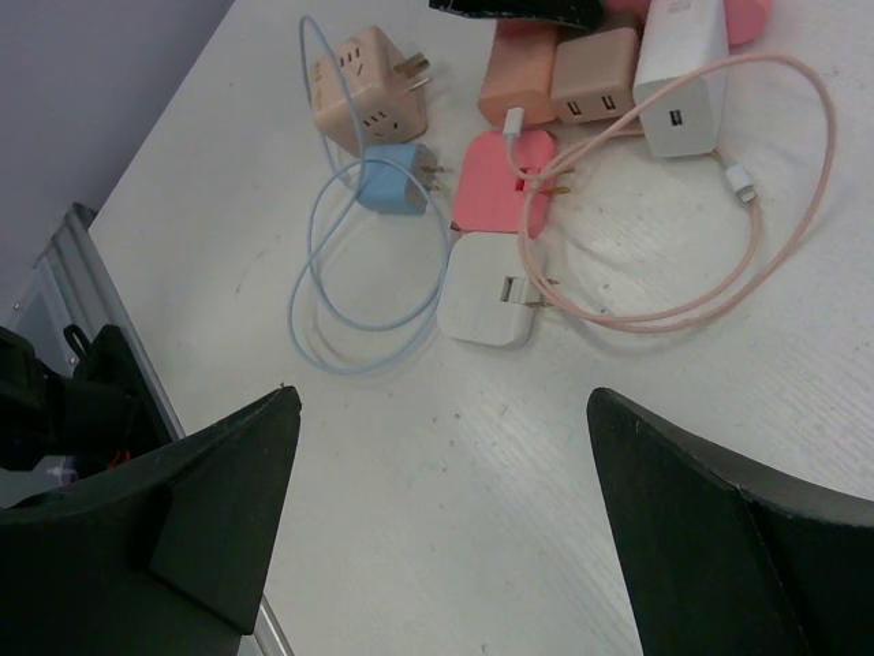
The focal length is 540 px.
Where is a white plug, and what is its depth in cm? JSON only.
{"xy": [489, 299], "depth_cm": 30.3}
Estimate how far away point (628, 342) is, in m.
0.275
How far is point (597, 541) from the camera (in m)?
0.263
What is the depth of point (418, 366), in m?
0.336
